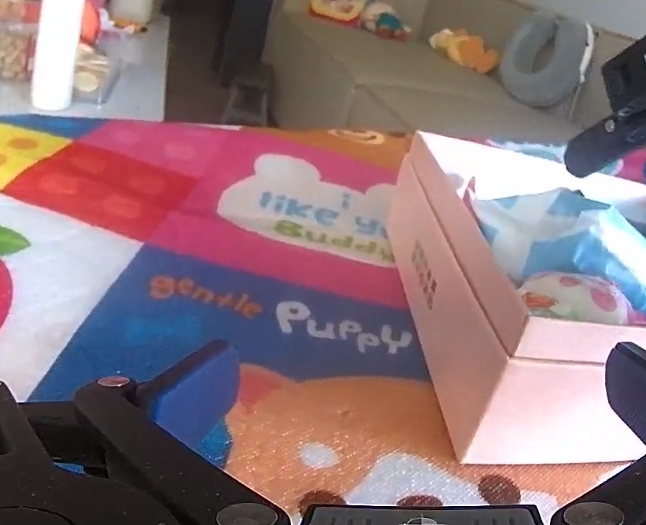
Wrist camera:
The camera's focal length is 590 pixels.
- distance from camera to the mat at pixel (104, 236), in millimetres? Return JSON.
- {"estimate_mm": 291}
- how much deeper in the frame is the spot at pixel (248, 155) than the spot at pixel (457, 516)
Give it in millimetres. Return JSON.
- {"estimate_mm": 360}
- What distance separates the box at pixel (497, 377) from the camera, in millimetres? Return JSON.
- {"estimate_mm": 186}
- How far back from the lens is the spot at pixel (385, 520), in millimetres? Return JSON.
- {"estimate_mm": 64}
